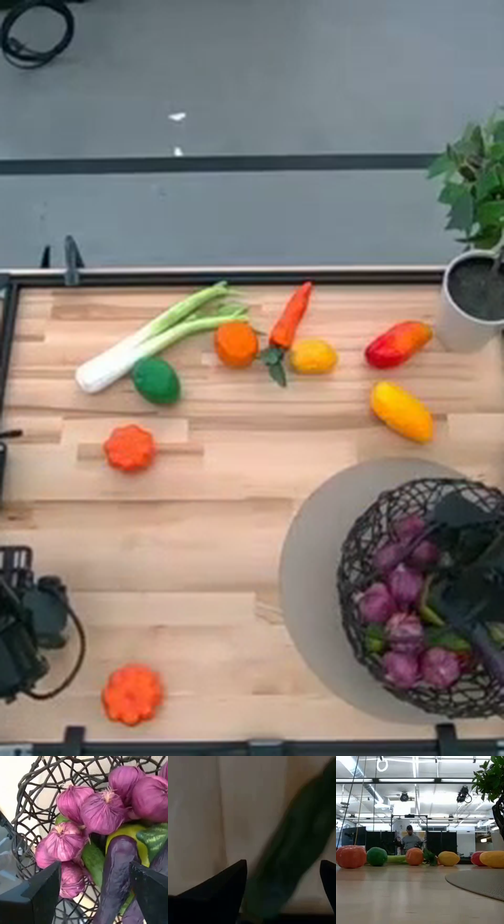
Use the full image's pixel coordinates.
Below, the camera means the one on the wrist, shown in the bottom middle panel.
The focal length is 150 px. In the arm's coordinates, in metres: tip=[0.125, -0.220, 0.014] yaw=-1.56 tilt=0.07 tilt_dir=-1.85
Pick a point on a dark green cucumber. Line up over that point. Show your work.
Dark green cucumber: at (308, 836)
Spot straight below the gripper: (281, 853)
Offset right in the picture: about 0.022 m
Offset up in the picture: about 0.016 m
Picture right, in the arm's axes = (cos(yaw), sin(yaw)) = (cos(-1.56), sin(-1.56)) = (0.011, -1.000)
Picture up, in the arm's axes = (-sin(yaw), cos(yaw)) = (1.000, 0.011)
Move = offset right * picture right + offset up * picture up = 0.022 * (0.011, -1.000) + 0.016 * (1.000, 0.011) = (0.016, -0.022) m
Goal = tip + move = (0.125, -0.220) + (0.016, -0.022) = (0.141, -0.242) m
Length of the move = sqrt(0.016^2 + (-0.022)^2) = 0.027 m
Lined up before moving (within 0.02 m)? 0.027 >= 0.02, so no
